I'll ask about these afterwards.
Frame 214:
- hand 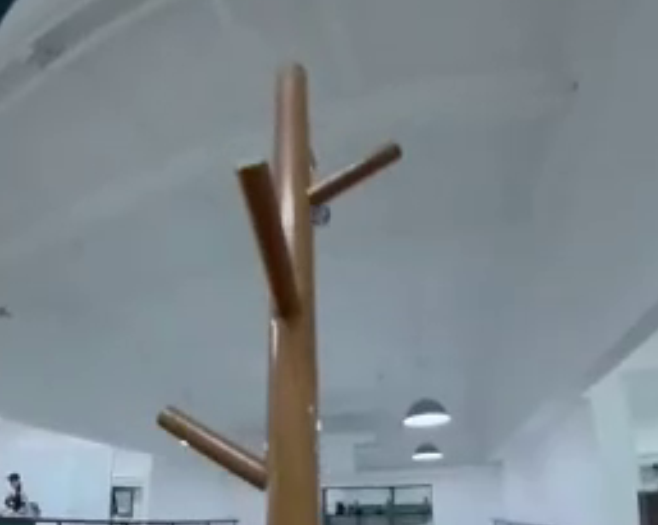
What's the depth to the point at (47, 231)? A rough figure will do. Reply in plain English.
The distance from the camera to the point at (47, 231) is 3.1 m.
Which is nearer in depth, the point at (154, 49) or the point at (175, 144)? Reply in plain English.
In the depth comparison of the point at (154, 49) and the point at (175, 144), the closer one is the point at (154, 49).
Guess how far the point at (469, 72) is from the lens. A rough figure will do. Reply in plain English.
The point at (469, 72) appears at a camera distance of 2.4 m.
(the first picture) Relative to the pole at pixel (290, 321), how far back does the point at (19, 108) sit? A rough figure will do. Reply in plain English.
The depth gap between the pole at pixel (290, 321) and the farther point at (19, 108) is 2.0 m.
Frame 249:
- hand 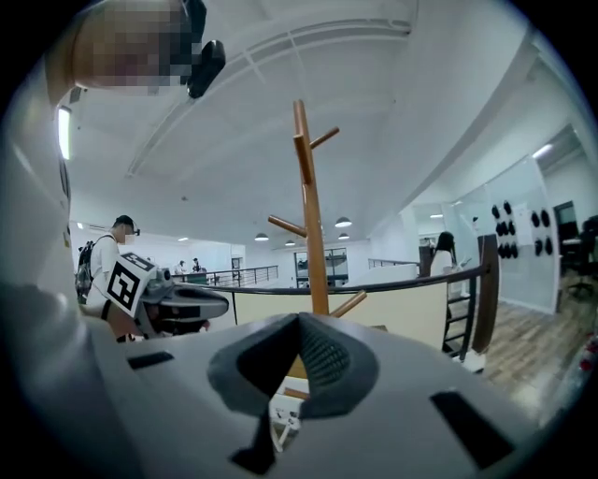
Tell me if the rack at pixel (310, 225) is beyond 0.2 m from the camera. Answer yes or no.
Yes
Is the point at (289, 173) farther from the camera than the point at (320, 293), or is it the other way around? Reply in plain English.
Of the point at (289, 173) and the point at (320, 293), the more remote from the camera is the point at (289, 173).
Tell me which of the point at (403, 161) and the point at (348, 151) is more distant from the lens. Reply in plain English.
Looking at the point at (403, 161) and the point at (348, 151), the one further back is the point at (348, 151).
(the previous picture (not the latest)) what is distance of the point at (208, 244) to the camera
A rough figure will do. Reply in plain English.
The camera is separated from the point at (208, 244) by 3.4 m.
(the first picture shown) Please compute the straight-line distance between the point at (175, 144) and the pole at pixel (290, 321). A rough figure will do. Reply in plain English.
Between the point at (175, 144) and the pole at pixel (290, 321), the distance is 2.8 m.
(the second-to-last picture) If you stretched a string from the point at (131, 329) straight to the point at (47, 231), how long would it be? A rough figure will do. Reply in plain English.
The distance of the point at (131, 329) from the point at (47, 231) is about 1.7 m.
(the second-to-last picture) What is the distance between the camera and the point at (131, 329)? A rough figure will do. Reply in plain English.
The distance between the lens and the point at (131, 329) is 4.3 m.
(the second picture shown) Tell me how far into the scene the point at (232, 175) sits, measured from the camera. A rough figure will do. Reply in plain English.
The depth at the point at (232, 175) is 3.2 m.
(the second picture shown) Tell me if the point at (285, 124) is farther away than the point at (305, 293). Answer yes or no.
Yes
